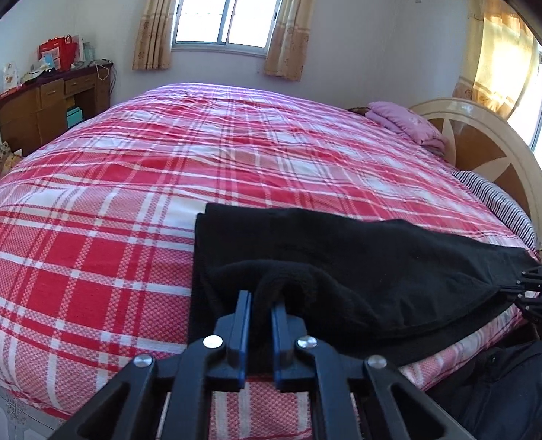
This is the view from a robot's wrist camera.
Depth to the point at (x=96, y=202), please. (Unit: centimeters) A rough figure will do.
Approximately 17 cm.
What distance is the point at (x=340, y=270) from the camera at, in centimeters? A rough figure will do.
Somewhere near 18 cm.
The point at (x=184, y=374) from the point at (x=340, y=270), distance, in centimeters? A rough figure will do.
They're about 15 cm apart.
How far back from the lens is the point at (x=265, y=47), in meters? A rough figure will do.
Close to 1.80 m.
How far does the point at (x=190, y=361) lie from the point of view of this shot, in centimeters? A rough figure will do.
Somewhere near 6 cm.
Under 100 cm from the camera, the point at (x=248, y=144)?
yes
